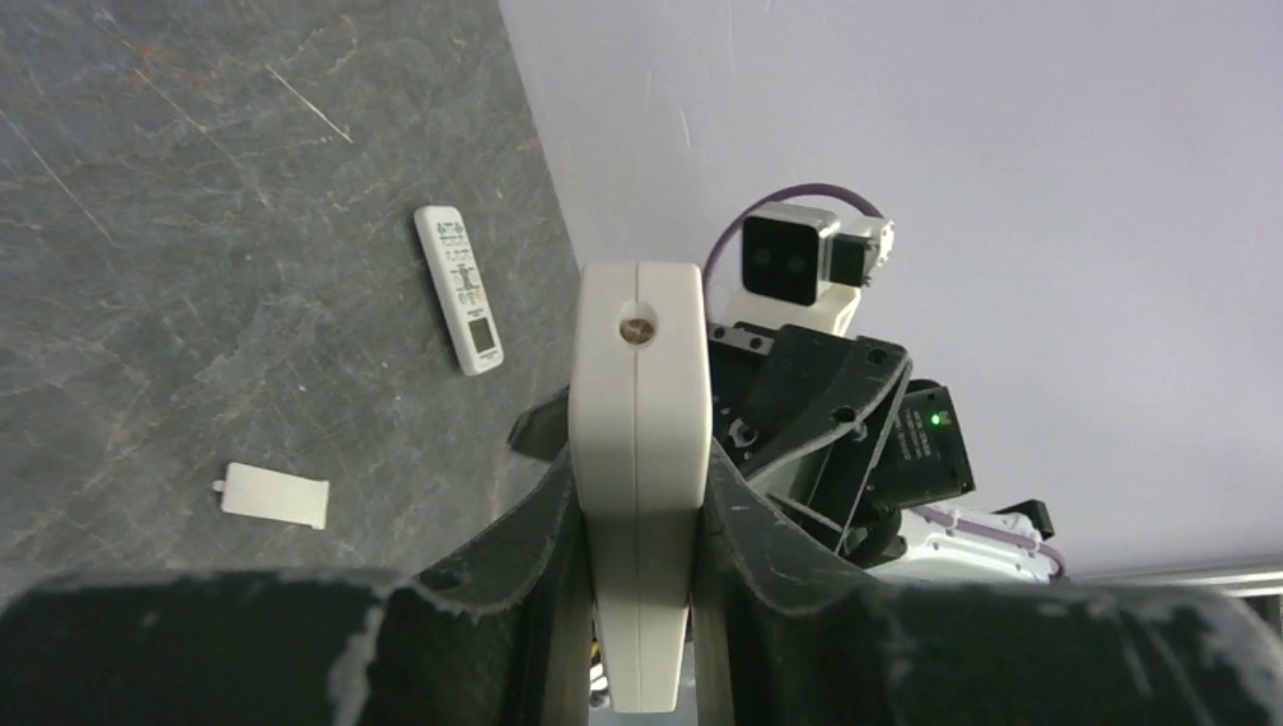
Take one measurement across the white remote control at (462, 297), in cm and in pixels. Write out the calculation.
Actual size ≈ 13.1 cm
Opposite edges: (434, 207), (485, 371)
Apparent size = √((485 - 434)² + (371 - 207)²) = 172 px
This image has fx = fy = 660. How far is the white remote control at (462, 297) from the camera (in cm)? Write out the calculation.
Distance = focal length · actual size / apparent size = 660 · 13.1 / 172 = 50.3 cm
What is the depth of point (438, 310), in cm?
50.4
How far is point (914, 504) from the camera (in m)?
0.333
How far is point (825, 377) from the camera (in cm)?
27.9
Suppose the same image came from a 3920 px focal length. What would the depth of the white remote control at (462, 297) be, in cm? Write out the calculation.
Distance = focal length · actual size / apparent size = 3920 · 13.1 / 172 = 298.6 cm
